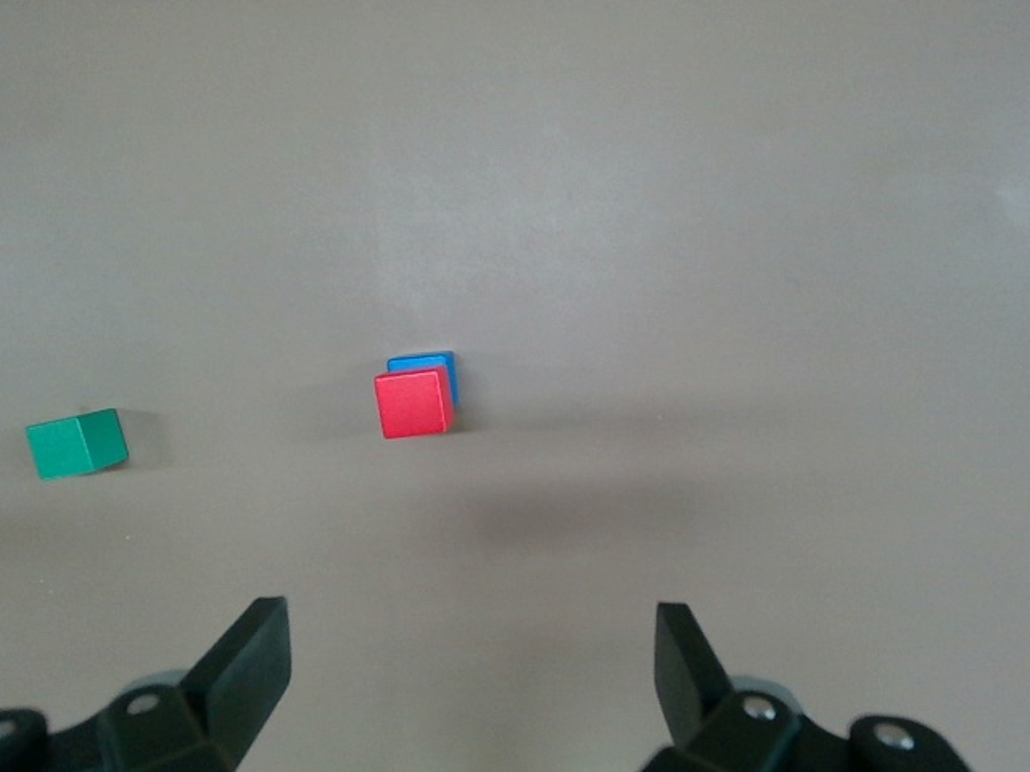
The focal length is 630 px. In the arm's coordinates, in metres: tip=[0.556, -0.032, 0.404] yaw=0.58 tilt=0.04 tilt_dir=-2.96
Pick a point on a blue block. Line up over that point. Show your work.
Blue block: pixel (438, 357)
Going straight down, the gripper lands at: (518, 409)
Gap right in the image: about -0.065 m
Gap up in the image: about 0.050 m
Image right, in the arm's axes = (cos(yaw), sin(yaw)) = (cos(0.58), sin(0.58)) = (0.836, 0.548)
Image up, in the arm's axes = (-sin(yaw), cos(yaw)) = (-0.548, 0.836)
Move = gap right * image right + gap up * image up = -0.065 * (0.836, 0.548) + 0.050 * (-0.548, 0.836) = (-0.082, 0.006) m
New position = tip + move = (0.556, -0.032) + (-0.082, 0.006) = (0.474, -0.026) m
Length of the move = sqrt((-0.082)^2 + 0.006^2) = 0.082 m
Lined up to begin with (within 0.02 m)? 0.082 >= 0.02, so no
